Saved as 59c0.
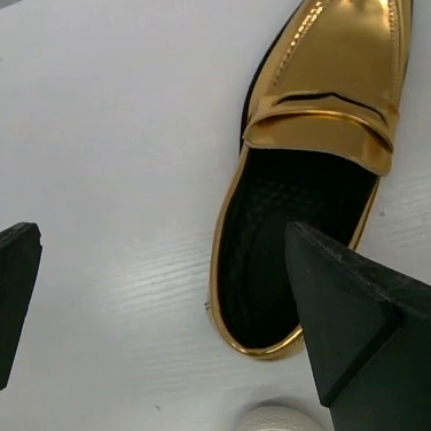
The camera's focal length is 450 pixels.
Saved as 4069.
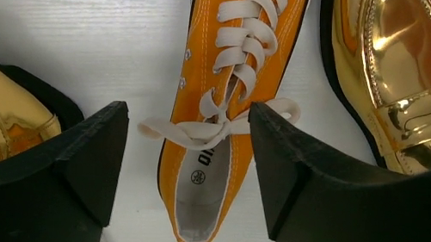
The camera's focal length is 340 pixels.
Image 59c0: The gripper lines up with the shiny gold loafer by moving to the right.
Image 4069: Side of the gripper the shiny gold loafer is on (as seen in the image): right
